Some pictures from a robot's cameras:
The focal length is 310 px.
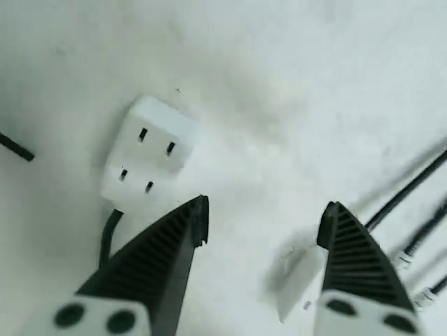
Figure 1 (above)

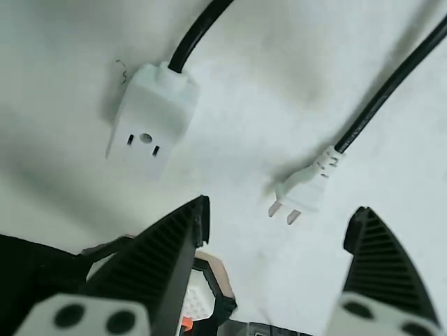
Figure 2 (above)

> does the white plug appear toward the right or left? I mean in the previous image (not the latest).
Left.
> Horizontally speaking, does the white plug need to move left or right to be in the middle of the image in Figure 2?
Right.
